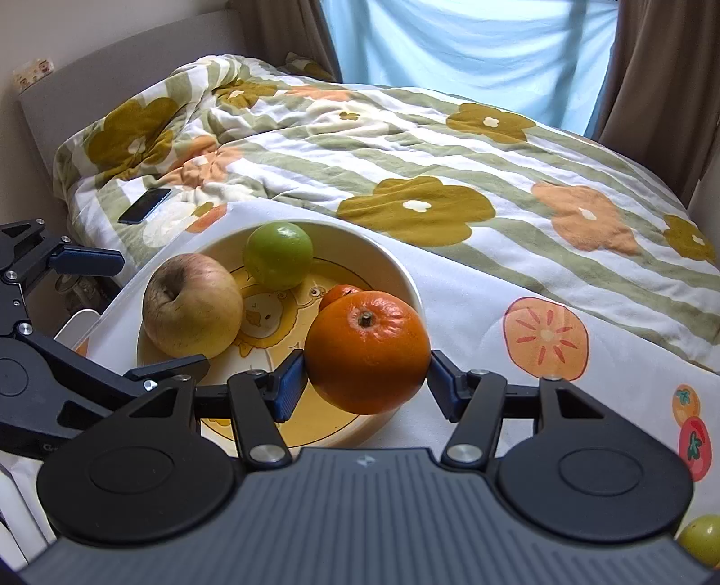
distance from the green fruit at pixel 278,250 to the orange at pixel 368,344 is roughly 5.4 inches
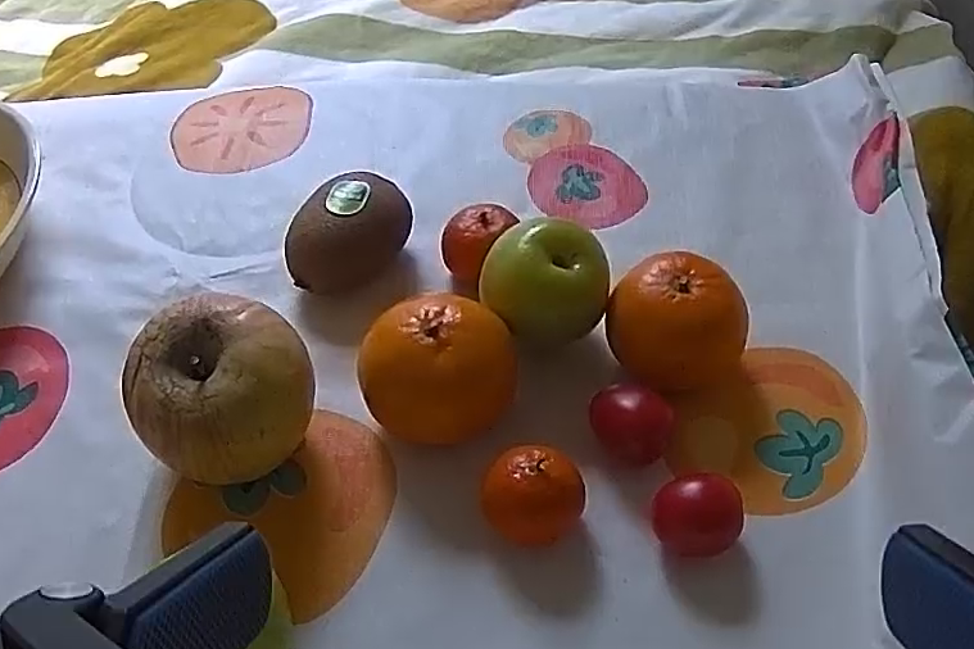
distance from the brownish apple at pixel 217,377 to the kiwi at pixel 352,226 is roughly 4.2 inches
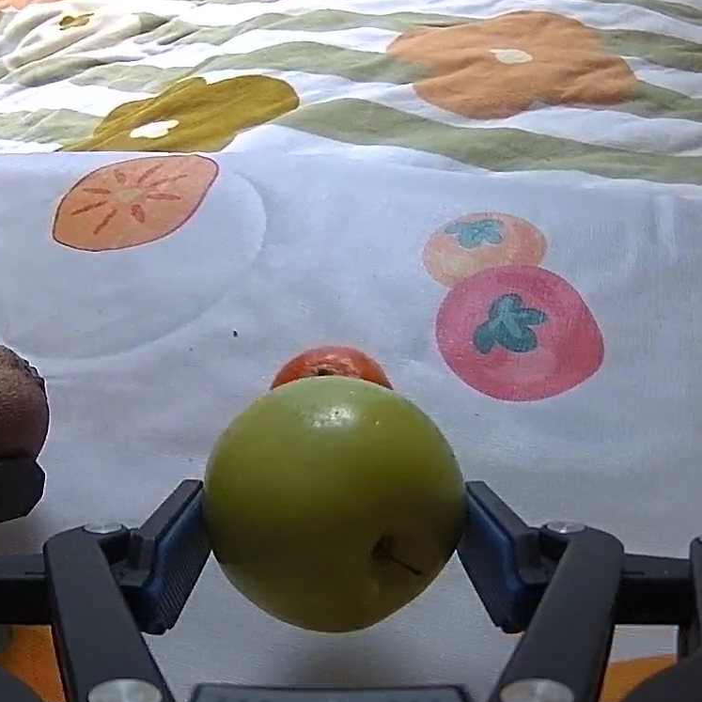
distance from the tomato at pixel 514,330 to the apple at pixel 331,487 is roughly 5.4 inches
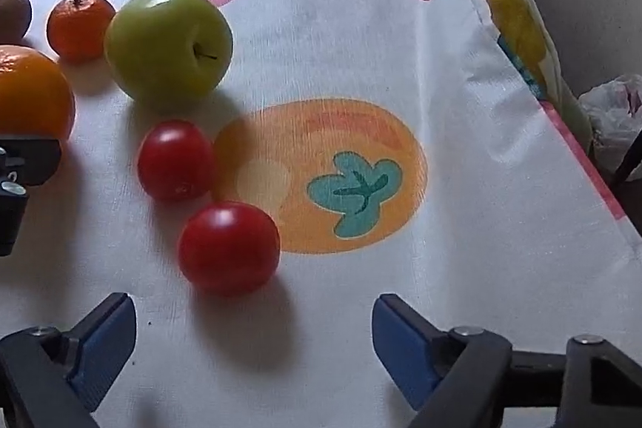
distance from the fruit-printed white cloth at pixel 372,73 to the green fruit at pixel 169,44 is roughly 4.0 inches
